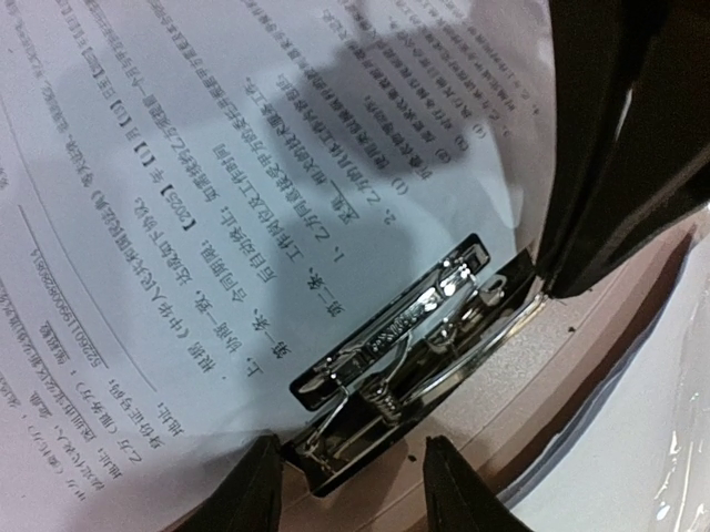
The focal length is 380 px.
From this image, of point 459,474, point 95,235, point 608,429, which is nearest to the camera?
point 459,474

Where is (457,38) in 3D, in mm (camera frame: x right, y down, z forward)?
(41, -86, 122)

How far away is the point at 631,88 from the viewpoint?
5.7 centimetres

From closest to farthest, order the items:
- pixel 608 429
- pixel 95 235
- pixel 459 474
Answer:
pixel 459 474 < pixel 95 235 < pixel 608 429

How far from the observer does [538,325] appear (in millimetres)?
119

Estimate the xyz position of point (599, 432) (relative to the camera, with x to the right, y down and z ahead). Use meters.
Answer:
(0.098, 0.066, 0.115)

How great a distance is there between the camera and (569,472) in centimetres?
11.2

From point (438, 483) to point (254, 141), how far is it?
0.106m

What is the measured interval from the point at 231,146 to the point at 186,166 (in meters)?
0.015

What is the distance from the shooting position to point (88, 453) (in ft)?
0.290

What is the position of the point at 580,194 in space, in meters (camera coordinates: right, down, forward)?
(0.058, -0.017, 0.081)

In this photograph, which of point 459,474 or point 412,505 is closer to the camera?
point 459,474

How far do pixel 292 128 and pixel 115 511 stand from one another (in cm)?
13.7

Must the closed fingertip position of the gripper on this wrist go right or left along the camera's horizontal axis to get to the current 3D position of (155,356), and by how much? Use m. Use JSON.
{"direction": "left", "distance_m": 0.056}

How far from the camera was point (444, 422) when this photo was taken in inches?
4.37

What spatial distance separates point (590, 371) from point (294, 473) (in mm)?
115

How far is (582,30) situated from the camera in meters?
0.058

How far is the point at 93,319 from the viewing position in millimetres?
93

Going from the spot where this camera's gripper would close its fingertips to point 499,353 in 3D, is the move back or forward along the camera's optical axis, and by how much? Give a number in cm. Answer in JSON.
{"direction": "forward", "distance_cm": 2.3}

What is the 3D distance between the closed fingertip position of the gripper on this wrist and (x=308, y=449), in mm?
16

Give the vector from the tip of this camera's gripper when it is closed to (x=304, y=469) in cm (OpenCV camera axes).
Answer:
(-1.4, 1.0, 0.9)

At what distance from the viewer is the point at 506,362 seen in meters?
0.116

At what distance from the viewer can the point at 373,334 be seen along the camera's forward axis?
0.108 metres

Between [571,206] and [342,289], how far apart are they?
0.067 metres

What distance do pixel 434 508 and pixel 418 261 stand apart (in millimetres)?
71

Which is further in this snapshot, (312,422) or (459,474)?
(312,422)
